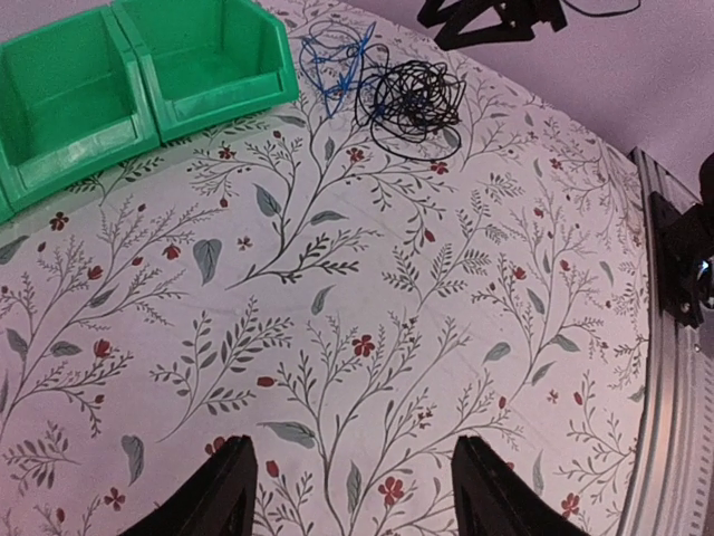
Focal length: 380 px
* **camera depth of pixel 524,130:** 39.6 centimeters
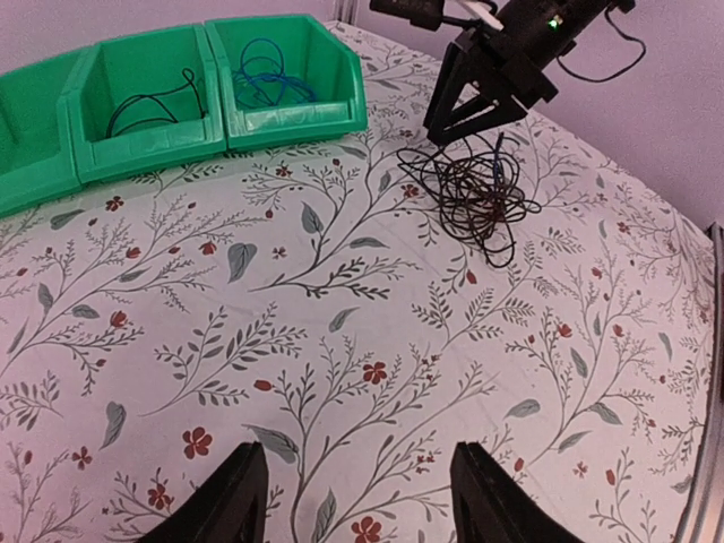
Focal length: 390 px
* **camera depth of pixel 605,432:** 20.0 centimeters
